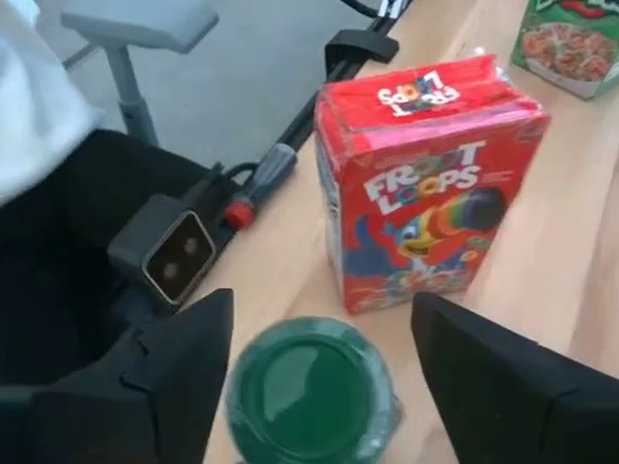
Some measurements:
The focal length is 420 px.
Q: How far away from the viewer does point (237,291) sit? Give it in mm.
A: 248 millimeters
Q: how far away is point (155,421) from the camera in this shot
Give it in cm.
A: 6.0 centimeters
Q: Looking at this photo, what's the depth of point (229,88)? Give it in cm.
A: 171.1 centimeters
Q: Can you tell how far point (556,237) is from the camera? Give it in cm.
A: 25.0 centimeters
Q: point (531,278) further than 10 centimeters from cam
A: Yes
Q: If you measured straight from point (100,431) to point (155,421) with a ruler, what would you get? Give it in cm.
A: 1.5 centimeters
